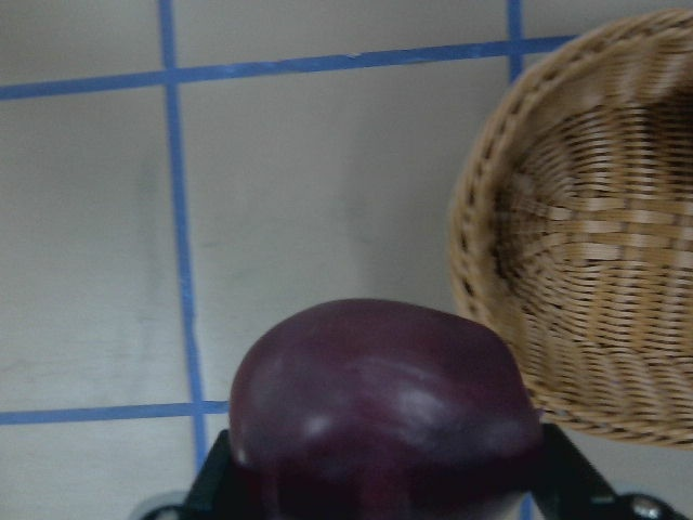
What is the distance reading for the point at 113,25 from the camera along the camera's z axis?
34.4 cm

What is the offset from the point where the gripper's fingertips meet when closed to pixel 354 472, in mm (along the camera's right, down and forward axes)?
(-10, -2, -29)

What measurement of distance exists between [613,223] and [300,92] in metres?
0.227

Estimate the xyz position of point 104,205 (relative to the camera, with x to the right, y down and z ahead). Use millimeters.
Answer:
(-173, -39, 356)

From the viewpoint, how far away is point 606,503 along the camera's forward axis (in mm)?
108

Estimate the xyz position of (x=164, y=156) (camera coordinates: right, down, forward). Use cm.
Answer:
(-12.9, -7.2, 35.1)

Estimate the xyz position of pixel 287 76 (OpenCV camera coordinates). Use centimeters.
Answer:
(-4.2, -12.5, 34.3)

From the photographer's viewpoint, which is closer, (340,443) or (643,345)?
(340,443)

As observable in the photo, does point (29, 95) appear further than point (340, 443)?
Yes

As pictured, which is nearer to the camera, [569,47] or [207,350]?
[569,47]

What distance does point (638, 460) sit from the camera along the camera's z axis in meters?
0.362

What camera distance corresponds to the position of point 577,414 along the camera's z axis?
0.292m

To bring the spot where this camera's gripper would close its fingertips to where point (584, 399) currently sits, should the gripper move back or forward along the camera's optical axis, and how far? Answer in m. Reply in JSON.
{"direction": "forward", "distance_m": 0.143}

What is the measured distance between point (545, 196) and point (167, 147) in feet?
0.851

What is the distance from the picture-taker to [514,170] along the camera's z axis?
13.08 inches

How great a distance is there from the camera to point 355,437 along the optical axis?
0.130 meters

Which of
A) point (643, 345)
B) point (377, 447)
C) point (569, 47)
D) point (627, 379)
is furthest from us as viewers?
point (643, 345)

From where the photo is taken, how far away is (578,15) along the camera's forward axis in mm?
334

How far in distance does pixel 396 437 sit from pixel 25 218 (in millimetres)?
342

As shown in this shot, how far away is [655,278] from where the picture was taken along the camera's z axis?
335 millimetres

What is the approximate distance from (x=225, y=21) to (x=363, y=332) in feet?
0.934

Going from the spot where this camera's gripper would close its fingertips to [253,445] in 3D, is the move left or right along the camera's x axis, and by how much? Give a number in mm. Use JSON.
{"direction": "left", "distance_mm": 37}

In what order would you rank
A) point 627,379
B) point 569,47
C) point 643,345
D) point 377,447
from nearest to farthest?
1. point 377,447
2. point 569,47
3. point 627,379
4. point 643,345

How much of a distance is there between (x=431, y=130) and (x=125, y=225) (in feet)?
0.737

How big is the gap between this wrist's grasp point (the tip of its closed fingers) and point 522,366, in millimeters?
169

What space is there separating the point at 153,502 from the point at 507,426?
33.7 centimetres

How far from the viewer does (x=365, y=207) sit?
1.149 ft
